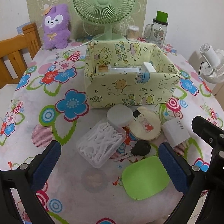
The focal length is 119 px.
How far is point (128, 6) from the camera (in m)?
0.28
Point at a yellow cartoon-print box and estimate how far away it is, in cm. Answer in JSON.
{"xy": [132, 86], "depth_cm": 21.6}
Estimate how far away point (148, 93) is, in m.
0.24
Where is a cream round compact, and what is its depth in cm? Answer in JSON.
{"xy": [145, 125], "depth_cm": 24.1}
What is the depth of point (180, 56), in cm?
47.2
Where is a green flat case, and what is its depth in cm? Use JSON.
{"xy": [145, 178], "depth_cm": 17.9}
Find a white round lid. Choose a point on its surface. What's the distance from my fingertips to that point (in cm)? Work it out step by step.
Where the fingertips would meet: pixel (109, 138), depth: about 13.1 cm
White round lid: pixel (119, 116), depth: about 23.9 cm
Forward = object depth - fingertip depth = 23.9 - 13.1 = 10.8 cm
Right of the fingertips: about 2.2 cm
Down from the fingertips: about -1.6 cm
Straight-line distance = sqrt(forward^2 + right^2 + down^2) = sqrt(10.8^2 + 2.2^2 + (-1.6)^2) = 11.1 cm
